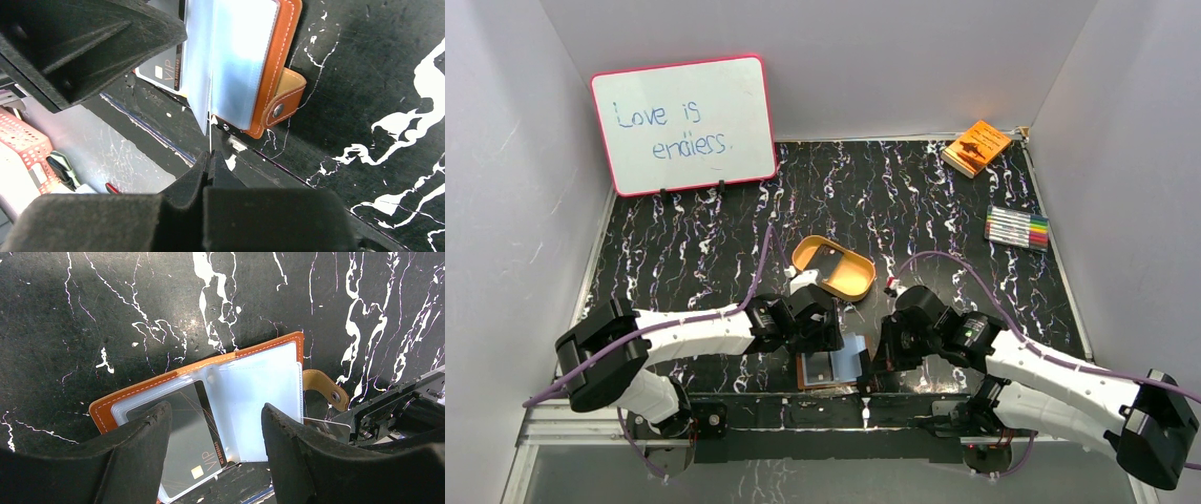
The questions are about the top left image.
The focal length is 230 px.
Q1. Of pixel x=110, y=30 and pixel x=231, y=118, which has the smaller depth? Answer in JSON.
A1. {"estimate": "pixel x=110, y=30"}

Q2. Ranking pixel x=375, y=15 and pixel x=362, y=104 by distance from the camera, which comes out farther? Answer in JSON.
A2. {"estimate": "pixel x=362, y=104"}

Q3. Of the two, pixel x=399, y=153 and pixel x=134, y=111, which is closest to the camera? Answer in JSON.
A3. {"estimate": "pixel x=399, y=153"}

Q4. Where along the depth axis is pixel x=110, y=12, counting from the camera (millimetres)? Answer in JSON.
A4. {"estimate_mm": 110}

Q5. Estimate how far pixel x=399, y=153 lies from pixel x=375, y=15 in the physical scene. [millimetres] Answer in JSON.
A5. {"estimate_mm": 82}

Q6. Give an estimate of the distance between pixel x=110, y=30 and pixel x=110, y=12. [millimetres] Answer in JSON.
A6. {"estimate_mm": 8}

